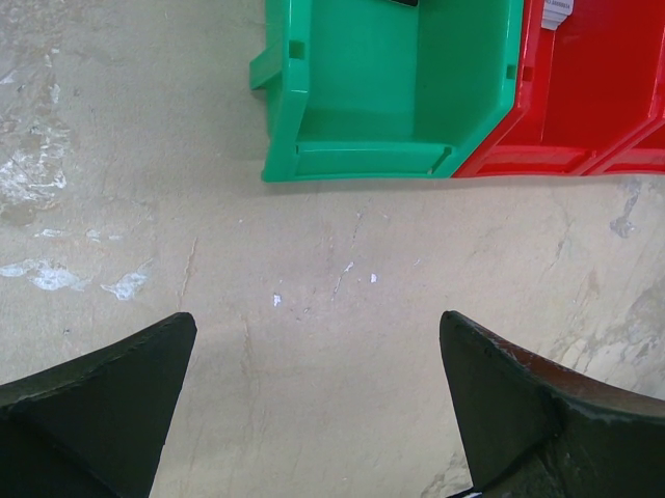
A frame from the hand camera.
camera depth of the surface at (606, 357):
428 millimetres
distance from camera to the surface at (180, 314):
136 millimetres
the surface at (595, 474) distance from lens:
62 millimetres
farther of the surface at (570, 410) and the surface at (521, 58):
the surface at (521, 58)
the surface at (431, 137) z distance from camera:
255 millimetres
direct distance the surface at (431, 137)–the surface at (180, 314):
188 millimetres
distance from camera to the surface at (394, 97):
263 millimetres
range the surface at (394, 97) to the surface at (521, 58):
83 millimetres
